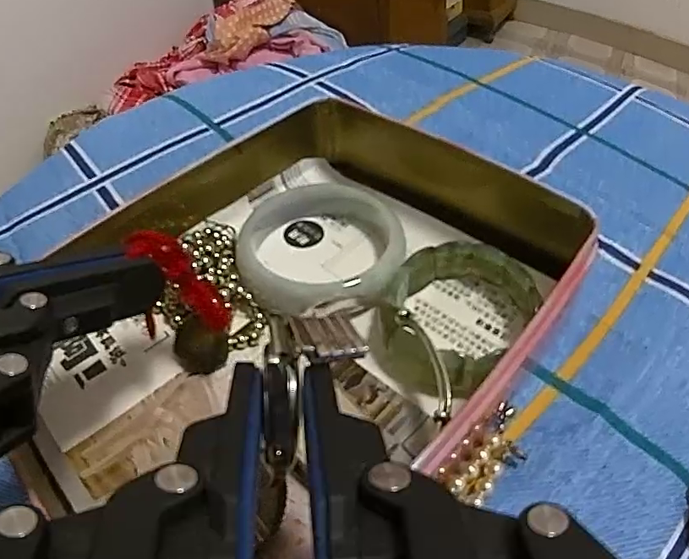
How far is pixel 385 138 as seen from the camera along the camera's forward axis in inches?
9.17

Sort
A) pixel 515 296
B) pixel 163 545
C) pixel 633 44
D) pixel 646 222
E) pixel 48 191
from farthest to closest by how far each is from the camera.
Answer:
pixel 633 44, pixel 48 191, pixel 646 222, pixel 515 296, pixel 163 545

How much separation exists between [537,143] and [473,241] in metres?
0.094

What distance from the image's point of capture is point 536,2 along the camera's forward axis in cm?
187.7

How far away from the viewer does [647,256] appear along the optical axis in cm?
21.6

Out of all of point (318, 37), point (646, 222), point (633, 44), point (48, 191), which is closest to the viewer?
point (646, 222)

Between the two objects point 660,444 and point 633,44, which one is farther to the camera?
point 633,44

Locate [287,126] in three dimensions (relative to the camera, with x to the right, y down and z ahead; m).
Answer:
(-0.026, -0.072, 0.236)

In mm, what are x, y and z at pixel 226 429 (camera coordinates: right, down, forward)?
(-21, 29, 93)

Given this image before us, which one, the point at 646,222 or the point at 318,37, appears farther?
the point at 318,37

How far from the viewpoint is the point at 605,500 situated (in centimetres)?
14.9

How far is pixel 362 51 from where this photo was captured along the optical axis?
1.188 feet

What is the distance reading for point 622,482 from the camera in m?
0.152

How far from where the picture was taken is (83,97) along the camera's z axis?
1.081m

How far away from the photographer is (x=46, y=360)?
0.348 ft

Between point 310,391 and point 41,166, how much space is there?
267mm

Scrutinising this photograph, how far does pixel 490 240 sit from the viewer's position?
220mm

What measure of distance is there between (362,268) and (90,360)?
12.0 cm

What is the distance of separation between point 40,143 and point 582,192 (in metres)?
1.175

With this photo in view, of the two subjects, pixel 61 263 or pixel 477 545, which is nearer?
pixel 477 545

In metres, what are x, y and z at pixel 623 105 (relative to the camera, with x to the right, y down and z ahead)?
(0.192, -0.111, 0.299)

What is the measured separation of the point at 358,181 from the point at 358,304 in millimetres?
83

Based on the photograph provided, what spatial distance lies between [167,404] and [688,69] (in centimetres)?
229.1
